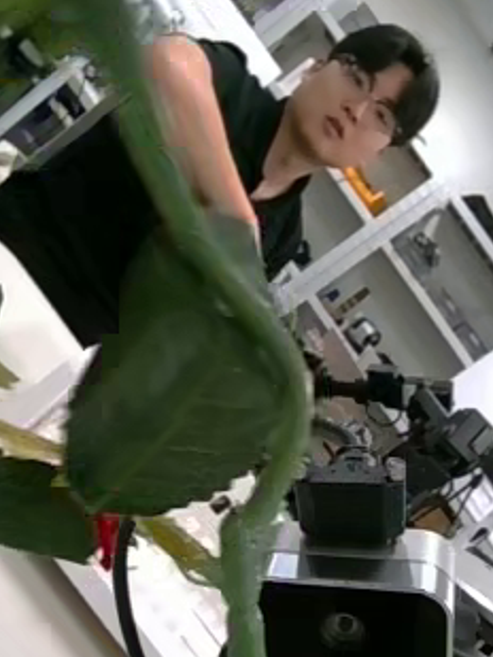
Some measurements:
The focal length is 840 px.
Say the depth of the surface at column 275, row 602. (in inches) Roughly 6.5 in
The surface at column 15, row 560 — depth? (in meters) Roughly 0.564 m
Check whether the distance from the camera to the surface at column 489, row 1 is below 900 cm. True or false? True
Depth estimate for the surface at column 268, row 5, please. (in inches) Roughly 225.3 in
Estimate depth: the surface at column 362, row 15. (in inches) Roughly 229.3 in
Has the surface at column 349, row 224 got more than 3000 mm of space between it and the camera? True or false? True
